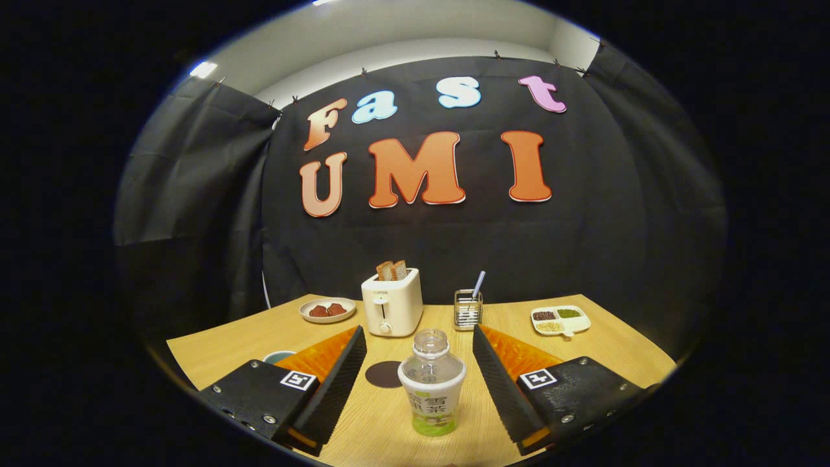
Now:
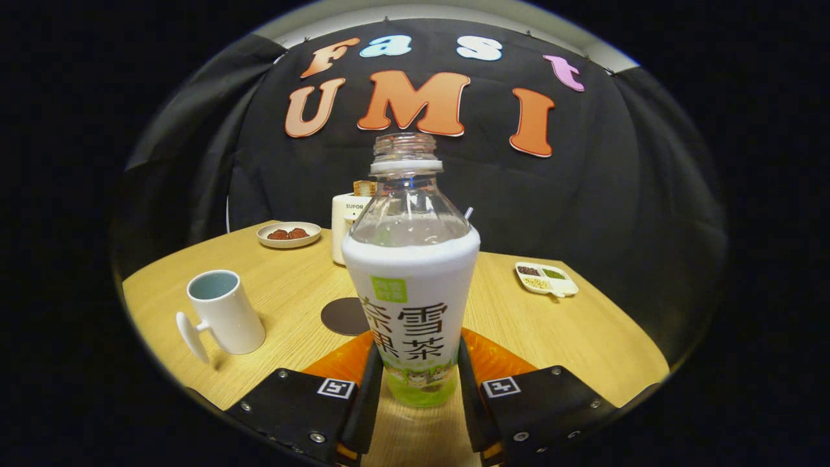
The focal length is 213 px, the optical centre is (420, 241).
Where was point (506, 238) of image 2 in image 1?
[521, 287]
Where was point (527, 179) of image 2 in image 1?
[532, 228]
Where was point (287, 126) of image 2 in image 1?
[305, 205]
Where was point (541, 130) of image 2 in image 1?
[537, 173]
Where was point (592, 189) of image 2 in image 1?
[596, 217]
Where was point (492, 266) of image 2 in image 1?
[510, 316]
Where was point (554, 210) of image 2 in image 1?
[564, 249]
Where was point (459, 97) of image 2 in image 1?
[453, 159]
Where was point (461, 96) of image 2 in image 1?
[455, 157]
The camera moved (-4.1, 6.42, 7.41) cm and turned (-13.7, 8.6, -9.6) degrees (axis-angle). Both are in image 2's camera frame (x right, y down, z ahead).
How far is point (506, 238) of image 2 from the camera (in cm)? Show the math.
Match in image 1: (521, 287)
Lens distortion: too large to triangulate
Depth by eye ≈ 59.9 cm
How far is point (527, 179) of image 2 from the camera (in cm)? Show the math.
Match in image 1: (532, 228)
Lens distortion: too large to triangulate
Depth by eye ≈ 53.4 cm
